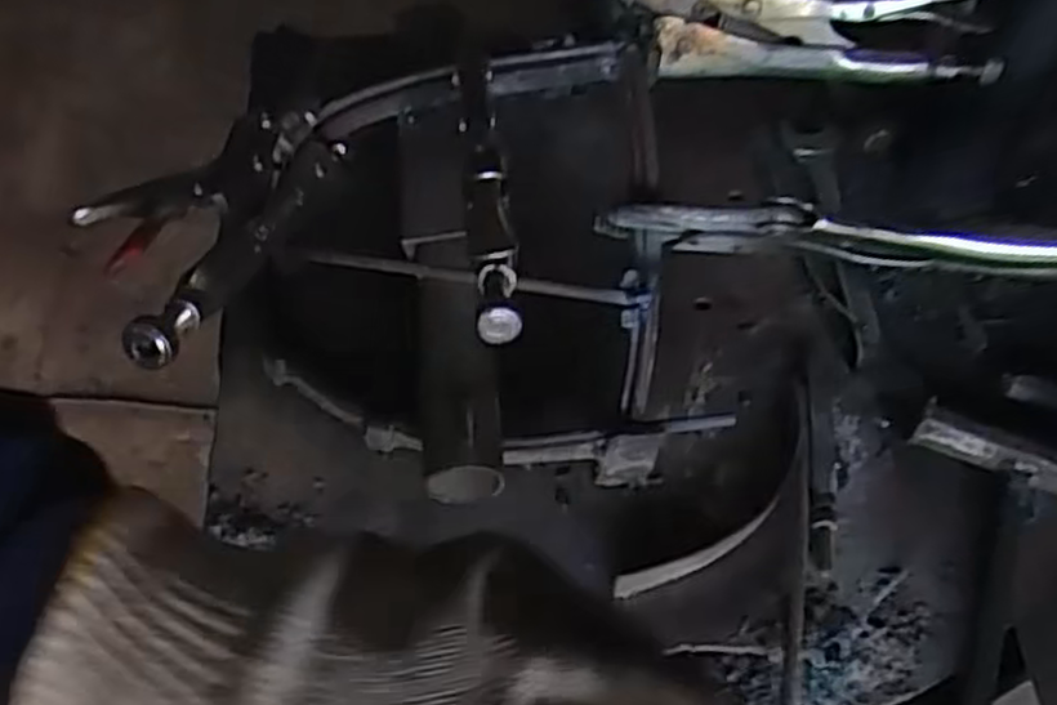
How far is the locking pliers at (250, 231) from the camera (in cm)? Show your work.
Opposite edges: (110, 268), (339, 143)
Real size across the line of sight: about 9.2 cm
Size in pixels = sqrt((339 - 110)^2 + (268 - 143)^2) = 261 px
Focal length: about 970 px
Distance = focal length * real size / size in pixels = 970 * 9.2 / 261 = 34.2 cm
